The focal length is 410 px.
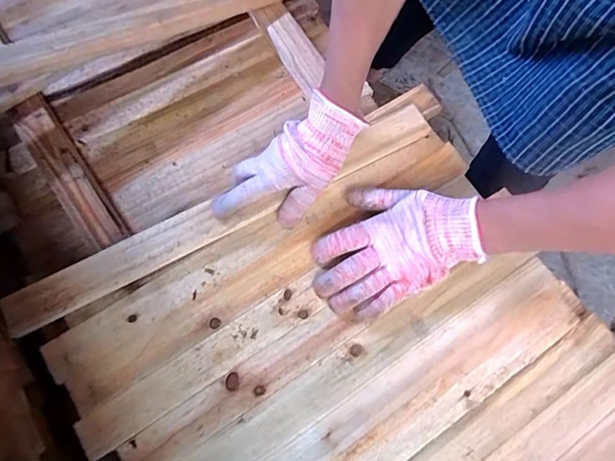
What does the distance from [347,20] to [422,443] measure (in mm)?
412

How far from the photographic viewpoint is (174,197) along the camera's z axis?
0.52m

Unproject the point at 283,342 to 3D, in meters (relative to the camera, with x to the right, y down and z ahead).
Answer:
(-0.025, 0.117, 0.422)

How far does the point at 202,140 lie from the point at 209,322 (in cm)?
25.1

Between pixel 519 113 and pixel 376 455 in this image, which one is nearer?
pixel 376 455

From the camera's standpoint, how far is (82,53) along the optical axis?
484 millimetres

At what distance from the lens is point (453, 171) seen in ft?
1.59

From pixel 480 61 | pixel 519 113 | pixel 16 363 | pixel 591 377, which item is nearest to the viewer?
pixel 16 363

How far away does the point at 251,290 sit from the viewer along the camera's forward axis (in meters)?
0.44

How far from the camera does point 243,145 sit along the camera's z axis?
54.6 centimetres

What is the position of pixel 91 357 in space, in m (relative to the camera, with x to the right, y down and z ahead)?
(-0.218, 0.128, 0.409)

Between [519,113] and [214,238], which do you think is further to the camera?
[519,113]

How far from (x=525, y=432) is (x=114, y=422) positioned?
40.9 cm

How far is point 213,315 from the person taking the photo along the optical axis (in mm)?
428

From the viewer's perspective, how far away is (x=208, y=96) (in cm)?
56.4

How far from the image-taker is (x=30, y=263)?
1.607 feet

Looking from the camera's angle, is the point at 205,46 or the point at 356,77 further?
the point at 205,46

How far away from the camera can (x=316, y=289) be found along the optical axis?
0.43 metres

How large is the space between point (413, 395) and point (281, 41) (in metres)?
0.48

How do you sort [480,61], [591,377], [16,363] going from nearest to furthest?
[16,363], [591,377], [480,61]

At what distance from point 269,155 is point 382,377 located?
0.864ft

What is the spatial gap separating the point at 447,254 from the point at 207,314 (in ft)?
0.85

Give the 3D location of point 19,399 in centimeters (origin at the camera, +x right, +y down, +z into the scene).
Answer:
(-27.0, 15.9, 37.9)
